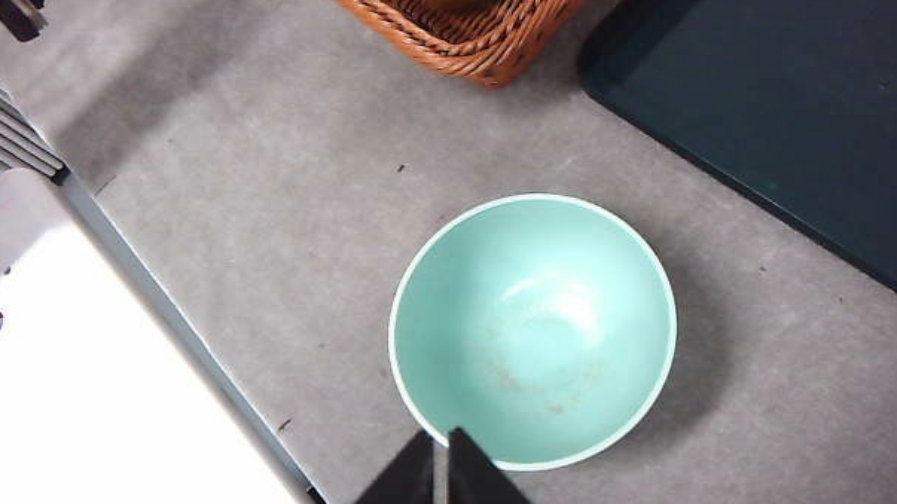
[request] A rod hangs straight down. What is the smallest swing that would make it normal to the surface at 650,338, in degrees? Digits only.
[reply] 60
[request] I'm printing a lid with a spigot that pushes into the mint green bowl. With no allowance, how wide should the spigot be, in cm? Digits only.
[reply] 11
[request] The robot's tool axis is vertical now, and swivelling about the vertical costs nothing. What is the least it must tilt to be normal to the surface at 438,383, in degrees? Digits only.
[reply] 60
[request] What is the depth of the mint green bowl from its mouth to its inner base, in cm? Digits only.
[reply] 5
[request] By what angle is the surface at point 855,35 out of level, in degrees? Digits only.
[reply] 1
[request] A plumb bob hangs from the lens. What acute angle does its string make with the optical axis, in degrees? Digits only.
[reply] 28
